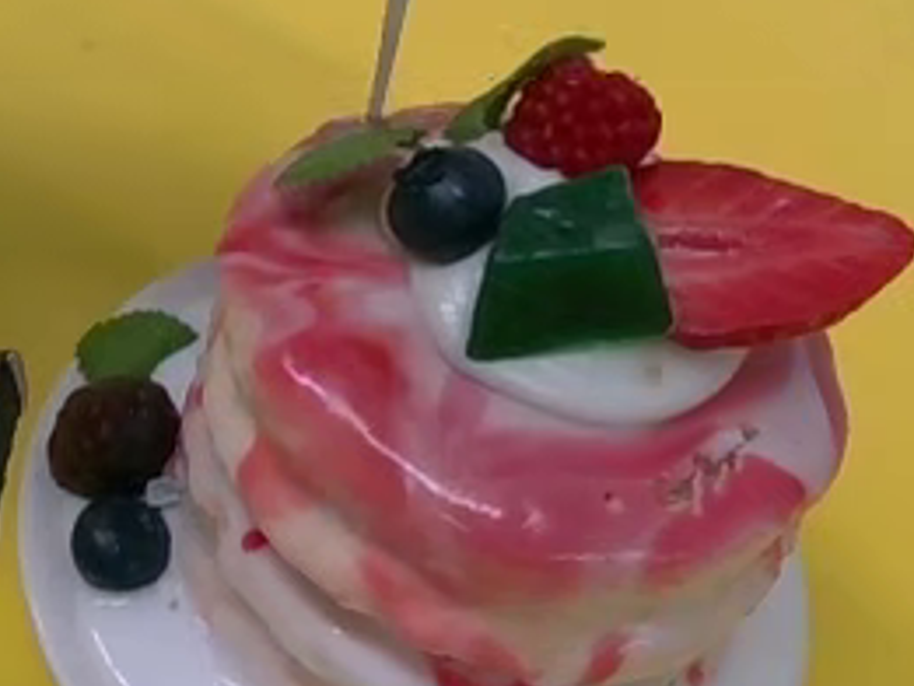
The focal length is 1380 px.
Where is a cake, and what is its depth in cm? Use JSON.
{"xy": [516, 421], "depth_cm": 15.5}
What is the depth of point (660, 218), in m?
0.165
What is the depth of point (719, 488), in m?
0.159
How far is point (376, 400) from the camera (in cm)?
15.7
